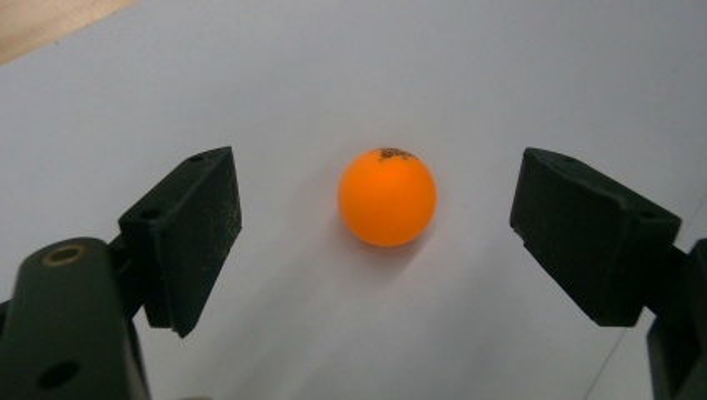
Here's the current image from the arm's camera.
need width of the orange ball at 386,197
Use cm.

Around 3.8 cm.

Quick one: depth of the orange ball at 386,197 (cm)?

Around 13.3 cm.

